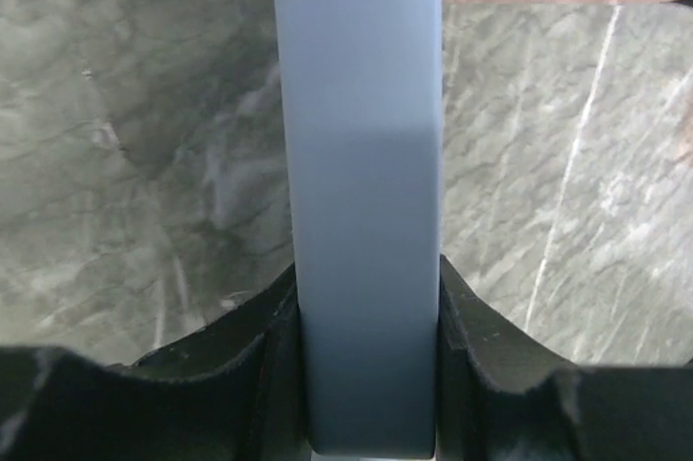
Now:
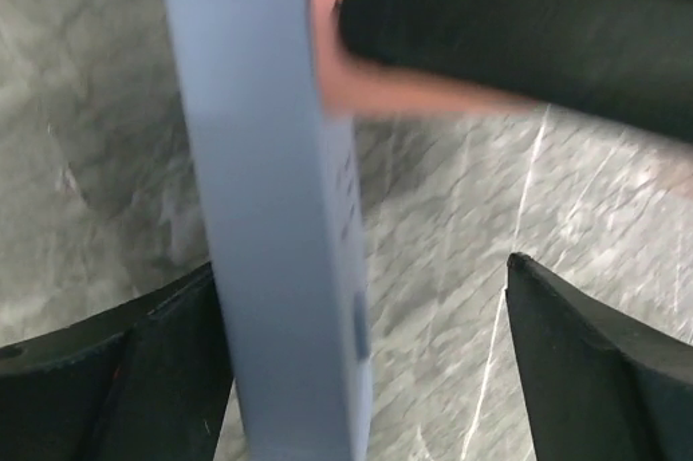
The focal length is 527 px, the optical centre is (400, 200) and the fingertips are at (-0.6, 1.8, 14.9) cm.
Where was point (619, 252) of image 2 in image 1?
[654, 226]
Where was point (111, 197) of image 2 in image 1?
[153, 153]
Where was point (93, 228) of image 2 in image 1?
[132, 188]
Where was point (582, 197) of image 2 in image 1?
[624, 168]
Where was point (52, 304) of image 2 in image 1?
[88, 272]
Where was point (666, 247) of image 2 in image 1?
out of view
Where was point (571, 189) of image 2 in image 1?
[615, 159]
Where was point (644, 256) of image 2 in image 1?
[676, 231]
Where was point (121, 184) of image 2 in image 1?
[163, 139]
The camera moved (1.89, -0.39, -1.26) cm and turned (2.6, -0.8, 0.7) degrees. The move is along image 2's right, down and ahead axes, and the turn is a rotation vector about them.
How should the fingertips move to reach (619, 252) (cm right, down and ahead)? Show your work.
In image 1: (654, 226)
Lens distortion: small
Without the rotation = (654, 226) rotated by (-2.6, 0.8, -0.7) degrees = (664, 247)
Shift in x = 664 - 619 = 45 px
Pixels from centre = 664 - 400 = 264 px
Depth = (focal length · move right - pixels from centre · move ahead) / shift = (527 · 1.89 - 264 · (-1.26)) / 45 = (996.03 - (-332.64)) / 45 = 1328.67 / 45 = 29.5 cm
Right of the camera = (x - centre x) · depth / focal length = (619 - 400) · 29.5 / 527 = 12.3 cm
Down from the camera = (y - centre y) · depth / focal length = (252 - 200) · 29.5 / 527 = 2.9 cm
Offset = (right, down, depth) - fingertips = (12.3, 2.9, 29.5) - (-0.6, 1.8, 14.9) = (12.9, 1.1, 14.6) cm
Between the fingers? no
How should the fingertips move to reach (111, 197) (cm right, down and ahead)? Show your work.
In image 1: (153, 153)
Lens distortion: small
Without the rotation = (153, 153) rotated by (-2.6, 0.8, -0.7) degrees = (162, 180)
Shift in x = 162 - 111 = 51 px
Pixels from centre = 162 - 400 = -238 px
Depth = (focal length · move right - pixels from centre · move ahead) / shift = (527 · 1.89 - (-238) · (-1.26)) / 51 = (996.03 - 299.88) / 51 = 696.15 / 51 = 13.7 cm
Right of the camera = (x - centre x) · depth / focal length = (111 - 400) · 13.7 / 527 = -7.5 cm
Down from the camera = (y - centre y) · depth / focal length = (197 - 200) · 13.7 / 527 = -0.1 cm
Offset = (right, down, depth) - fingertips = (-7.5, -0.1, 13.7) - (-0.6, 1.8, 14.9) = (-6.9, -1.9, -1.2) cm
Between the fingers? no
